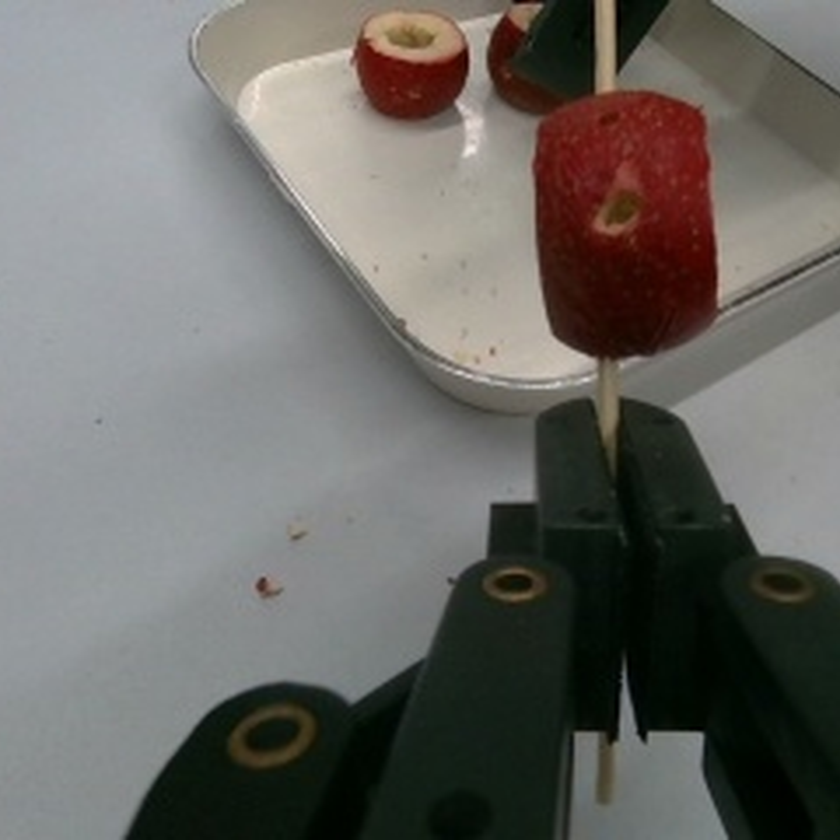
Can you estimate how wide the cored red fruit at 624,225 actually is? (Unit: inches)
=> 0.8 in
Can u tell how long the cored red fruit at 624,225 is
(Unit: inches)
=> 1.1 in
